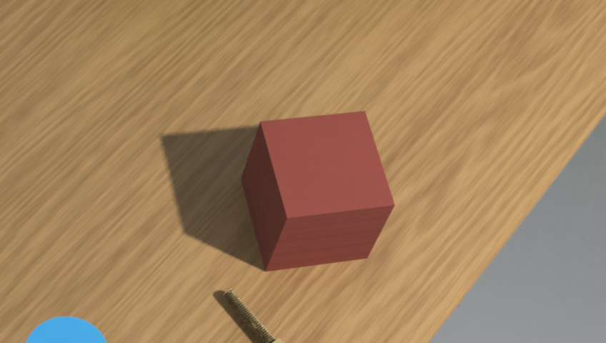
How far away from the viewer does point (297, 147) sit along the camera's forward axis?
72.4 centimetres

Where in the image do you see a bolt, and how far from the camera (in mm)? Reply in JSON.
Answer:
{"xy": [249, 317], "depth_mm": 724}

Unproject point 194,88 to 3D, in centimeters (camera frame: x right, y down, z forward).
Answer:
(-5.6, -4.3, 79.4)

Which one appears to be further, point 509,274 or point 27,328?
point 509,274

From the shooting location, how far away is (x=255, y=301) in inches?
29.02

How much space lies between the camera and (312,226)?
0.72 m

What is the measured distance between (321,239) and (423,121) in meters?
0.12

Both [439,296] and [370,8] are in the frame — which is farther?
[370,8]

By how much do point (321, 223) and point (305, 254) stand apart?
3.0 cm

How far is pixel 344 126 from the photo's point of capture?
28.98 inches

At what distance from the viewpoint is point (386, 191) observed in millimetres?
722

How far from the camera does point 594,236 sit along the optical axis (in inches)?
62.65

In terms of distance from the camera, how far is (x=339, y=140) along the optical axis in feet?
2.40

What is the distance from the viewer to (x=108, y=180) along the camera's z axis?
2.477 feet

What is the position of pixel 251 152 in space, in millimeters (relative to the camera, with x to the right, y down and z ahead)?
(-25, -9, 748)

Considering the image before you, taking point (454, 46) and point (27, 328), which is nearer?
point (27, 328)

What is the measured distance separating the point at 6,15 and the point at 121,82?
0.229 feet
